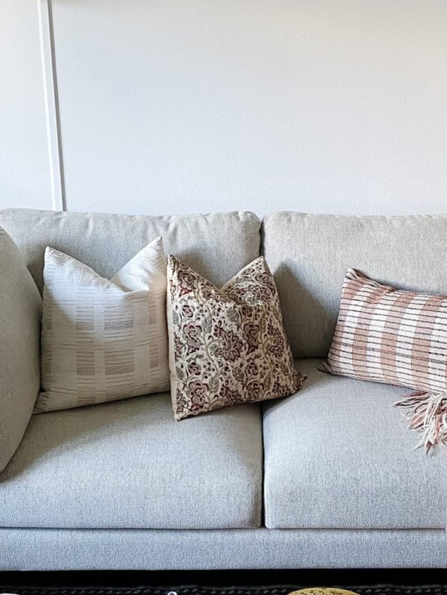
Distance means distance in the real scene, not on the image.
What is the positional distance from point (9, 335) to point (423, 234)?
1.12m

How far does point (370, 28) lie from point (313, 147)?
38 cm

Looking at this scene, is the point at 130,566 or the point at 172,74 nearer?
the point at 130,566

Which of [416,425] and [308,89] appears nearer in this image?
[416,425]

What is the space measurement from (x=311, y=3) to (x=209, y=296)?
3.12 ft

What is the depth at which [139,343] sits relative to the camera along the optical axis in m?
2.50

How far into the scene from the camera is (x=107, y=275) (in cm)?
271

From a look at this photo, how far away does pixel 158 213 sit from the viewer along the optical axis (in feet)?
9.93

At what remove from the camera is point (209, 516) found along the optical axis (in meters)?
2.22

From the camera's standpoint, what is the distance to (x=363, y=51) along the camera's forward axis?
286cm

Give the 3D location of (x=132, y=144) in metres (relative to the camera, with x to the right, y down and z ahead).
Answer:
(-0.27, -0.45, 2.96)

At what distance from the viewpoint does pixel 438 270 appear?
8.66 ft

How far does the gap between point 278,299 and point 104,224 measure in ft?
1.70

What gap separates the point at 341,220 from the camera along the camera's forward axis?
9.06ft

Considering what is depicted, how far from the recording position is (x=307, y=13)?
2837 mm

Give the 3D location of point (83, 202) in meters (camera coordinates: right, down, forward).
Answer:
(-0.42, -0.28, 3.02)

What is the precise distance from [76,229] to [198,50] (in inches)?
25.0

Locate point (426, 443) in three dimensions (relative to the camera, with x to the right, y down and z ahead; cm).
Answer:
(45, 32, 224)

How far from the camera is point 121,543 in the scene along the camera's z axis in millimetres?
2252

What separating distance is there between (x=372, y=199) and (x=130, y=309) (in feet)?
2.93
